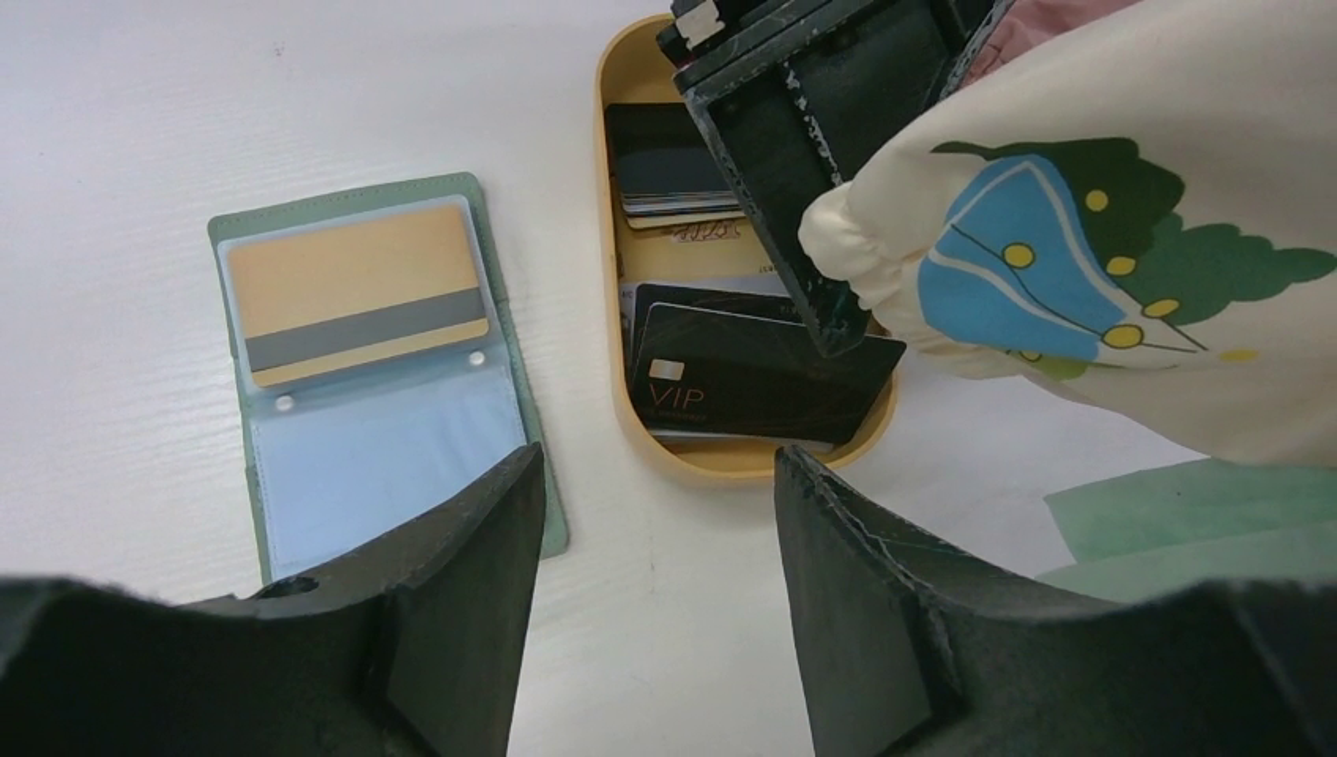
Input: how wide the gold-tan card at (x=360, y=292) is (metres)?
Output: Around 0.05 metres.
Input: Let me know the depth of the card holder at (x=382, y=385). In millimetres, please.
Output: Around 255 millimetres.
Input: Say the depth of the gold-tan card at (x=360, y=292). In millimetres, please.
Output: Around 254 millimetres.
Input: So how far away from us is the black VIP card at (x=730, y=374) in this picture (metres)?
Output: Around 0.25 metres.
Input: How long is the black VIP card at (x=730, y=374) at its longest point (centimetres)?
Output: Around 9 centimetres.
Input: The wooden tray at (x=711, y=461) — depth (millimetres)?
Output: Around 262 millimetres.
